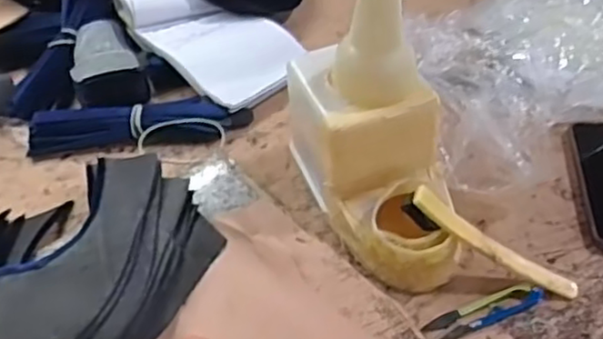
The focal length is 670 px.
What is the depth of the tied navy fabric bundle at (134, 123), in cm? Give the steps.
Edges: (28, 137), (252, 114)
Actual span across the line of sight ≈ 23.6 cm
Apparent span = √((252 - 28)² + (137 - 114)²) = 225 px
Depth = focal length × actual span / apparent span = 670 × 23.6 / 225 = 70.3 cm
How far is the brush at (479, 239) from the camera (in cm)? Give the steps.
Edges: (413, 196), (574, 299)
Actual span across the line of sight ≈ 15.8 cm
Apparent span = √((574 - 413)² + (299 - 196)²) = 191 px
Depth = focal length × actual span / apparent span = 670 × 15.8 / 191 = 55.4 cm
